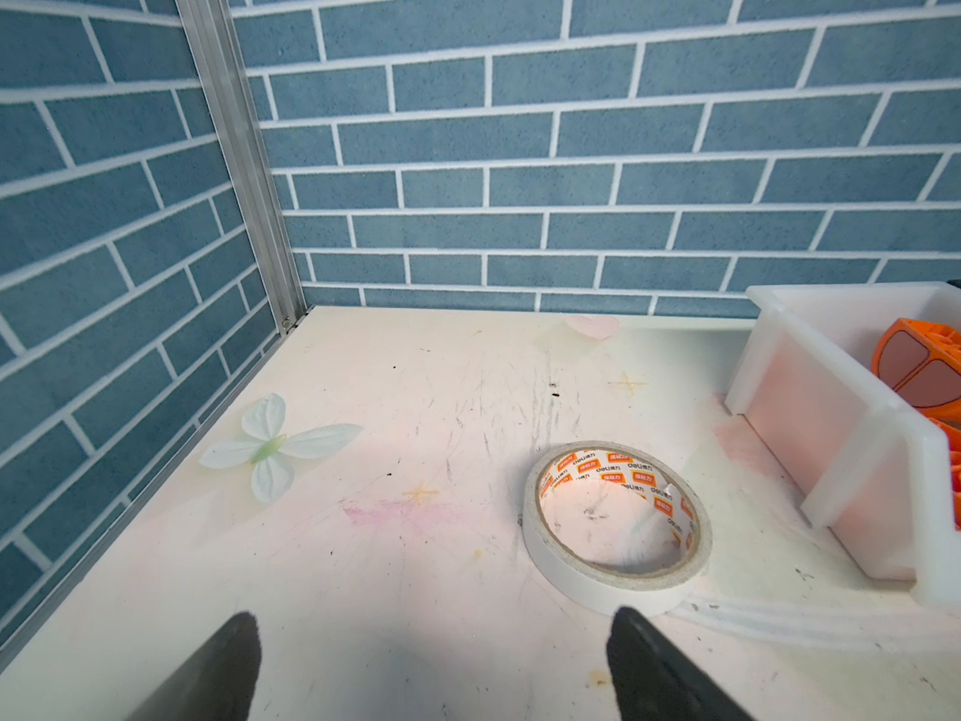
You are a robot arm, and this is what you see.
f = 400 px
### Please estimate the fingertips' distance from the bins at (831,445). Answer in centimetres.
The distance separating the bins at (831,445) from the fingertips is 25.5 cm.

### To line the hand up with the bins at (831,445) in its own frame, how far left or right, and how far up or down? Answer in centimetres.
To line the gripper up with the bins at (831,445) in its own frame, it should move 22.0 cm to the right and 4.0 cm down.

